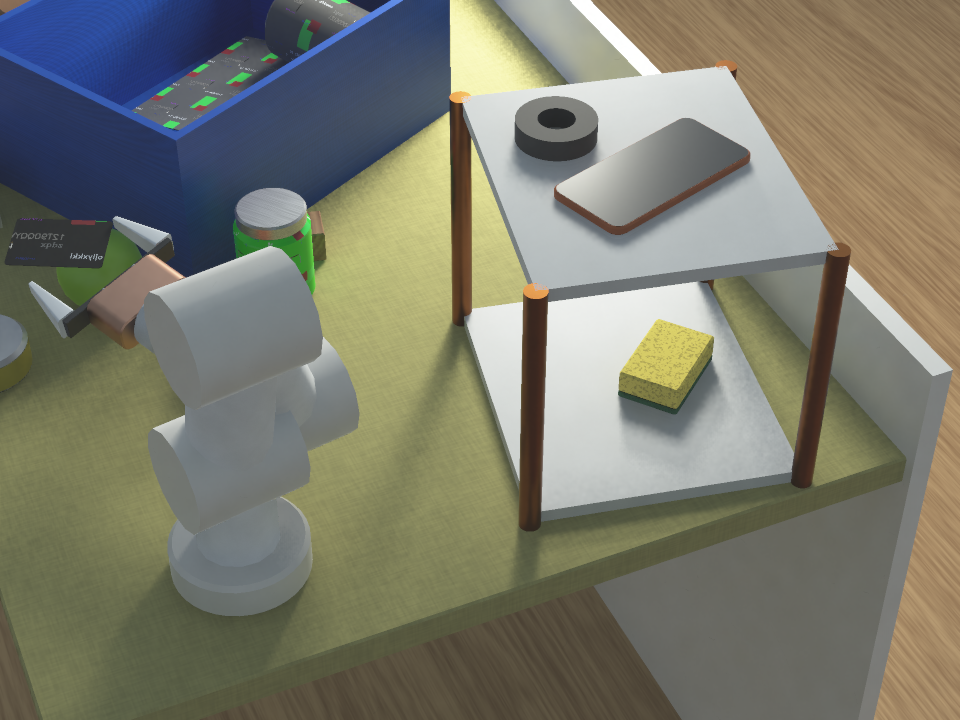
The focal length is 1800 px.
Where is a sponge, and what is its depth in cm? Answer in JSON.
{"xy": [666, 366], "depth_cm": 160.3}
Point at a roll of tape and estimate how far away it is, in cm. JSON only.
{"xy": [556, 140], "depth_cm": 146.9}
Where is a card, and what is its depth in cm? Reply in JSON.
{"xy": [59, 243], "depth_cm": 157.3}
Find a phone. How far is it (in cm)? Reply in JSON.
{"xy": [651, 175], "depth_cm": 145.0}
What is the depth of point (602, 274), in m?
1.366
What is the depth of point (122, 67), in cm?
197.2
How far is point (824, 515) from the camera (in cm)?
174.4
